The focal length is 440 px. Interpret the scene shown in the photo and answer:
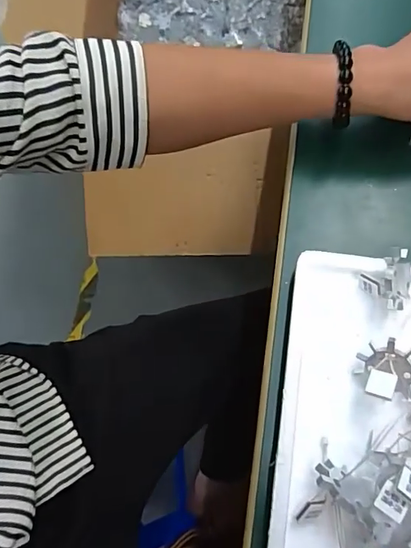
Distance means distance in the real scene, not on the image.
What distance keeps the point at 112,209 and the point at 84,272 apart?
19.50 inches

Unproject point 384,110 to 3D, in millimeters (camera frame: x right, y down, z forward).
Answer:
(127, -116, 299)

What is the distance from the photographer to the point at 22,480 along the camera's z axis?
0.377m

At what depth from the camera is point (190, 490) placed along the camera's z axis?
831mm

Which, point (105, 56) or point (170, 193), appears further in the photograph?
point (170, 193)

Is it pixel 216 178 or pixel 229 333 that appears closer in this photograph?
pixel 229 333

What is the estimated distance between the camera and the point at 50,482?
1.393 feet

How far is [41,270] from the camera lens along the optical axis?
3.605 ft

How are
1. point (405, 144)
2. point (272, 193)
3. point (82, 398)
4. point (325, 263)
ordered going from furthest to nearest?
1. point (272, 193)
2. point (82, 398)
3. point (405, 144)
4. point (325, 263)

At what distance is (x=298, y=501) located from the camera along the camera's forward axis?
25.1cm

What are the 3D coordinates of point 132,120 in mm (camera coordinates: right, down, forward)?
(-55, -120, 351)

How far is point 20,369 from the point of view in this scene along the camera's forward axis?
467 mm

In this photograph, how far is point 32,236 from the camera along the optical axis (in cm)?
107.6

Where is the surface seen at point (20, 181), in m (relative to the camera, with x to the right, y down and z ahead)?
(-0.401, -0.204, 1.013)

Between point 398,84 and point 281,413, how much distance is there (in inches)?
8.98

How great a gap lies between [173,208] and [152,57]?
1.077ft

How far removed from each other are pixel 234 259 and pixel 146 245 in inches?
17.44

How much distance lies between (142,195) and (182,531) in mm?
584

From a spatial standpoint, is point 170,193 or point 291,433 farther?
point 170,193

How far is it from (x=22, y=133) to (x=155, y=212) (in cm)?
36.4

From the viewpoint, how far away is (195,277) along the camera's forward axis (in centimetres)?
110.1

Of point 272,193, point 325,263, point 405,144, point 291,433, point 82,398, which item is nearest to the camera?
point 291,433

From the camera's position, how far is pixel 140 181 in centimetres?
63.9
